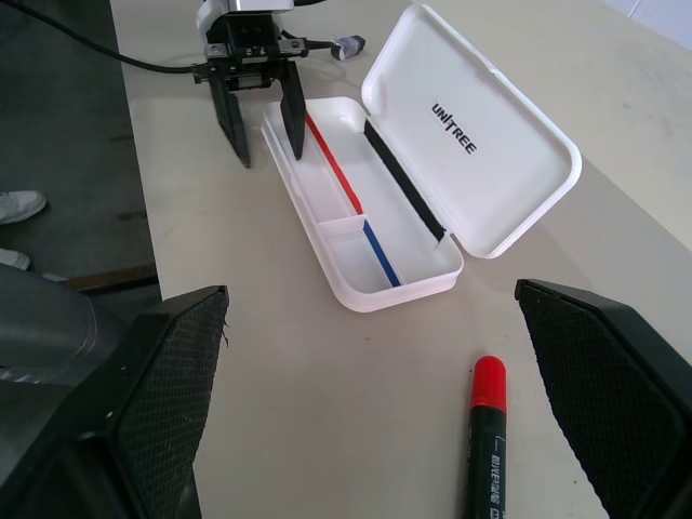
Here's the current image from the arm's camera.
**Would you mind estimating how wide the lid near (x=483, y=156) is?
[A] 1.3 inches [B] 2.2 inches [C] 3.6 inches [D] 6.0 inches**
[C]

**Please compare the lid near (x=483, y=156) and the red marker near (x=483, y=496) and say which is nearer to the camera.
[A] the red marker [B] the lid**
[A]

**Tell me the distance between the lid near (x=483, y=156) and the red marker near (x=483, y=496).
[A] 16.2 inches [B] 7.7 inches**
[B]

